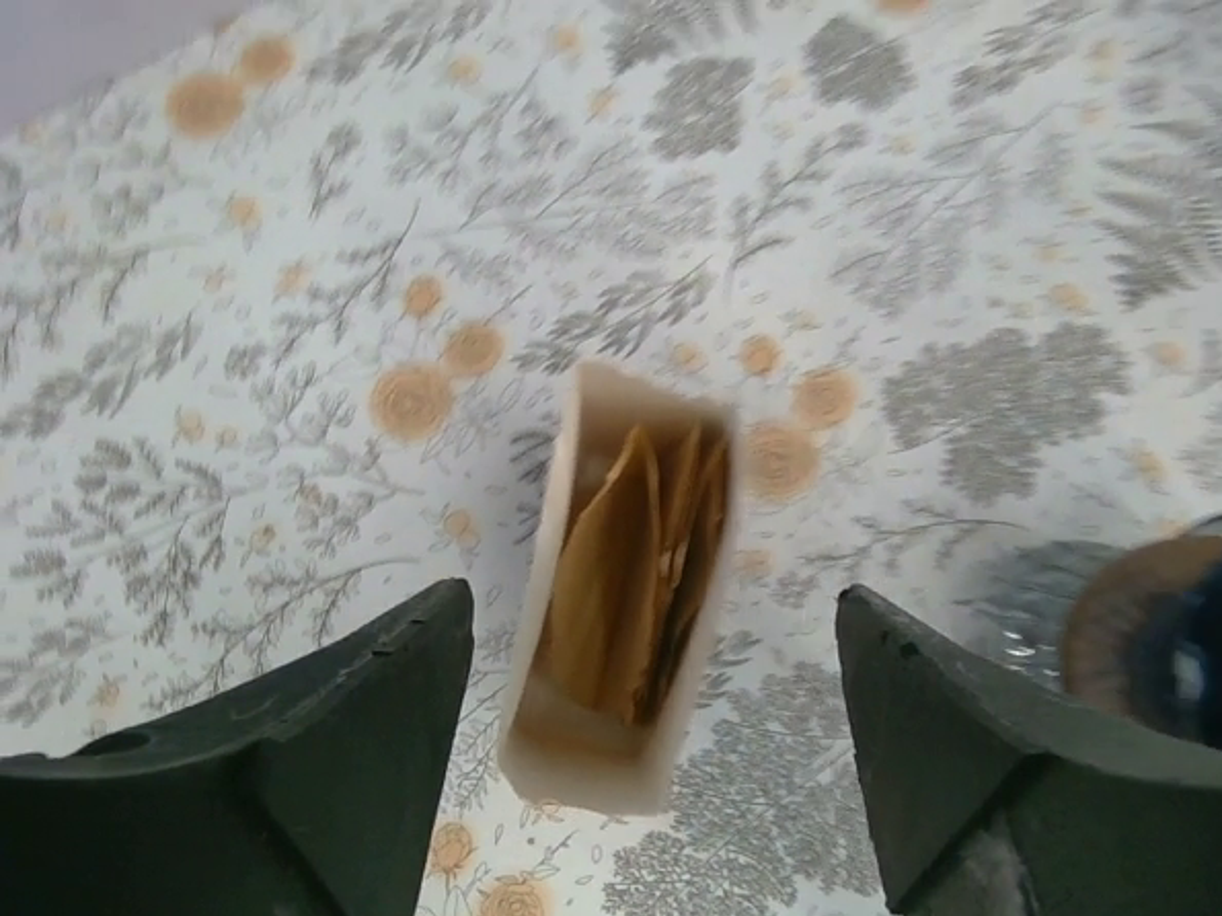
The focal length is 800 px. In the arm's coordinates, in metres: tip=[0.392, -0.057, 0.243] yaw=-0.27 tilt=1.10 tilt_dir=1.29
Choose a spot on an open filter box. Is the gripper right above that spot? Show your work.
Open filter box: pixel (617, 596)
Going straight down, the gripper lands at: (646, 641)
Offset right in the image ≈ -0.011 m
Offset up in the image ≈ 0.016 m
Image right, in the arm's axes = (cos(yaw), sin(yaw)) = (cos(-0.27), sin(-0.27)) = (0.964, -0.267)
Image up, in the arm's axes = (-sin(yaw), cos(yaw)) = (0.267, 0.964)
Move = offset right · image right + offset up · image up = -0.011 · (0.964, -0.267) + 0.016 · (0.267, 0.964) = (-0.006, 0.018) m
New position = tip + move = (0.392, -0.057) + (-0.006, 0.018) = (0.386, -0.039) m
Distance to move = √((-0.006)² + 0.018²) = 0.019 m
Lined up (within 0.02 m)? 0.019 < 0.02, so yes
